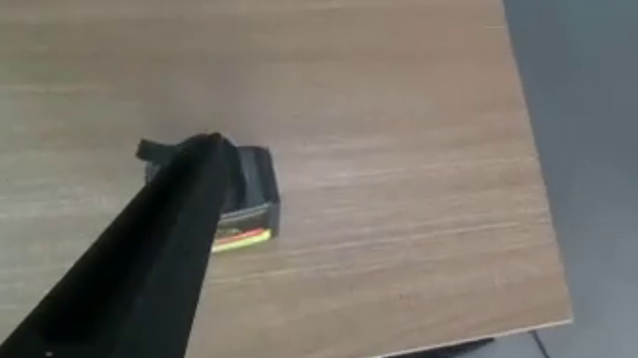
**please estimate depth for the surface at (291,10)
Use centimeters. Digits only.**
45.5

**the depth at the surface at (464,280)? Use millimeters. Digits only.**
424

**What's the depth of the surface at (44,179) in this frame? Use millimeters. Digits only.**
411

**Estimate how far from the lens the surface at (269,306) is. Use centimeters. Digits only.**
40.8

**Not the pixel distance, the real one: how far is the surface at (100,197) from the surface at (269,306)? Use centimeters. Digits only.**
12.7

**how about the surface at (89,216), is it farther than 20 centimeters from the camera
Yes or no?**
yes

